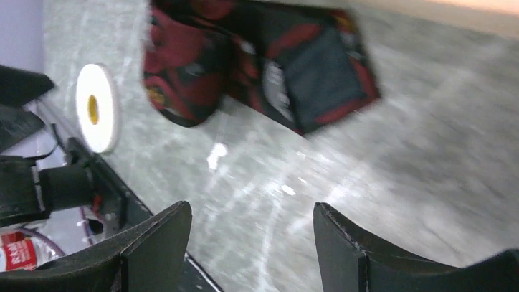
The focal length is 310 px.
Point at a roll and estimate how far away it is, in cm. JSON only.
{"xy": [98, 111], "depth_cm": 42.3}
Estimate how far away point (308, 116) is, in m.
0.204
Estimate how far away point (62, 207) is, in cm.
43.2
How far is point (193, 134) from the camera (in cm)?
30.0
